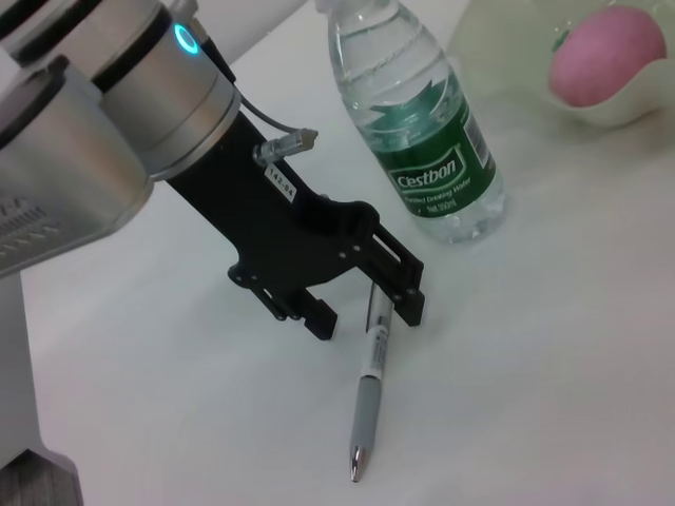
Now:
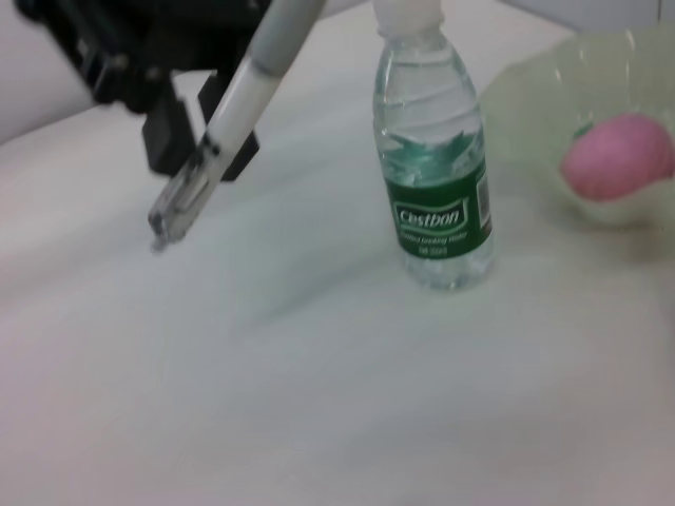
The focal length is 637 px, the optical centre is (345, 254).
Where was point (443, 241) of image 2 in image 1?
[449, 194]
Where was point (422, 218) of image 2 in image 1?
[420, 178]
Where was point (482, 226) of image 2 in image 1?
[484, 166]
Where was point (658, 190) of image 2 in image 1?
[648, 74]
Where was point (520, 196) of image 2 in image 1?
[518, 126]
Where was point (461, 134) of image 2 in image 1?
[430, 83]
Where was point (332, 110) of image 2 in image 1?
[314, 102]
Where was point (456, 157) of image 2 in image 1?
[434, 107]
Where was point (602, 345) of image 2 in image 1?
[639, 246]
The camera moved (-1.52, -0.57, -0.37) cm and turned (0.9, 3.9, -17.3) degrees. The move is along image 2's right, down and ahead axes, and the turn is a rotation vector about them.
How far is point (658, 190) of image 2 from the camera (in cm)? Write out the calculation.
Match in image 1: (648, 74)
Lens distortion: small
Corrected for the turn = (648, 74) rotated by (-0.9, -3.9, 17.3) degrees = (633, 178)
Shift in x = 633 − 658 = -25 px
Pixels from centre = 633 − 345 = 288 px
Depth = (focal length × move right − pixels from centre × move ahead) / shift = (637 × (-1.52) − 288 × (-0.37)) / (-25) = (-968.24 − (-106.56)) / (-25) = -861.68 / (-25) = 34.5 cm
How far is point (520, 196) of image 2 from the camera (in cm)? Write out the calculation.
Match in image 1: (518, 126)
Lens distortion: small
Corrected for the turn = (518, 126) rotated by (-0.9, -3.9, 17.3) degrees = (500, 188)
Shift in x = 500 − 520 = -20 px
Pixels from centre = 500 − 345 = 155 px
Depth = (focal length × move right − pixels from centre × move ahead) / shift = (637 × (-1.52) − 155 × (-0.37)) / (-20) = (-968.24 − (-57.35)) / (-20) = -910.89 / (-20) = 45.5 cm
